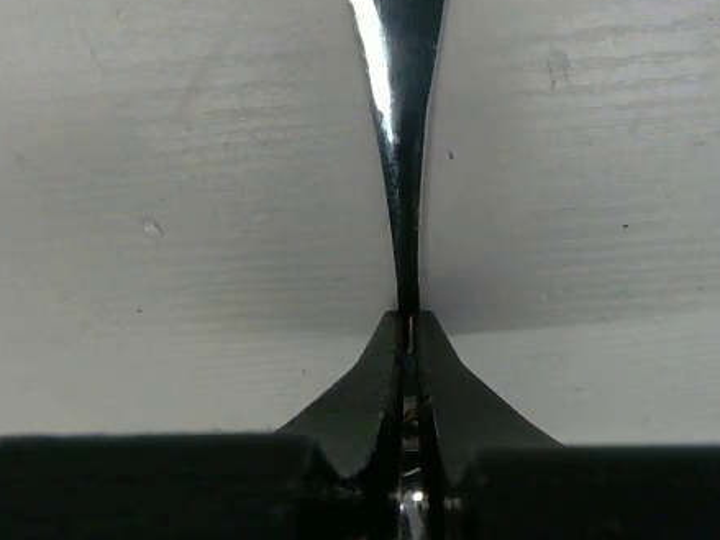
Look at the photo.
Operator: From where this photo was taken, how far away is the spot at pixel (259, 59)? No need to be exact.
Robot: Its depth is about 12 cm.
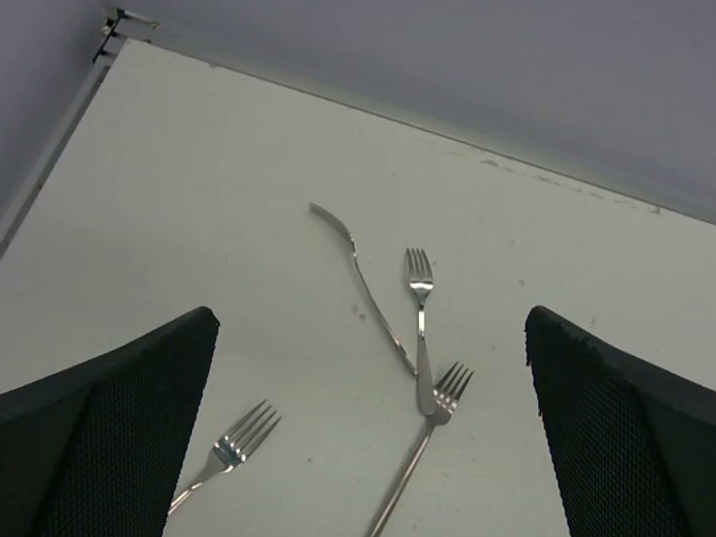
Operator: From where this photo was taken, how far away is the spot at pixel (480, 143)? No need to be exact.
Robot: Its depth is about 61 cm.
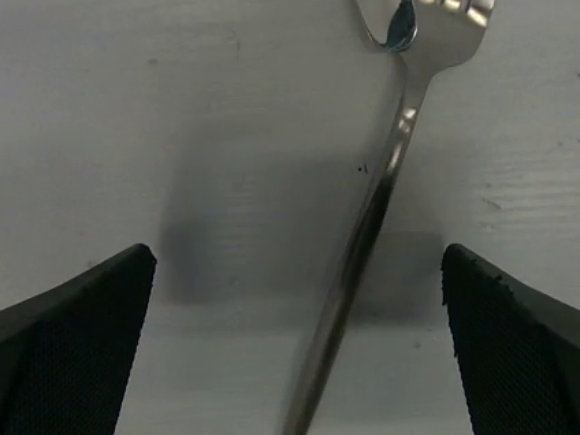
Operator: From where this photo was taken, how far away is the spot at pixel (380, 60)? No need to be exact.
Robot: Its depth is about 13 cm.
